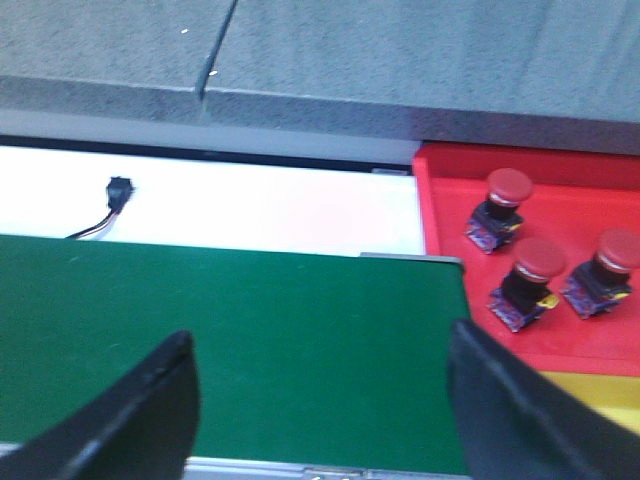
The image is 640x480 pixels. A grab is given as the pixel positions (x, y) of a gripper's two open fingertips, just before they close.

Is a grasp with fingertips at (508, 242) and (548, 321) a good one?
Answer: Yes

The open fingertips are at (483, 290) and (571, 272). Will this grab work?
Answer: Yes

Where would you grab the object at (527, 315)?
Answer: [[490, 261], [564, 300]]

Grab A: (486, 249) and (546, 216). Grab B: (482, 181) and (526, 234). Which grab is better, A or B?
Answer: B

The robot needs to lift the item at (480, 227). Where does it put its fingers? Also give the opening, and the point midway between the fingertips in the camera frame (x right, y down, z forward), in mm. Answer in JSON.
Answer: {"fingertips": [[468, 194], [534, 219]], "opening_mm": 59, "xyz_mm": [162, -19, 436]}

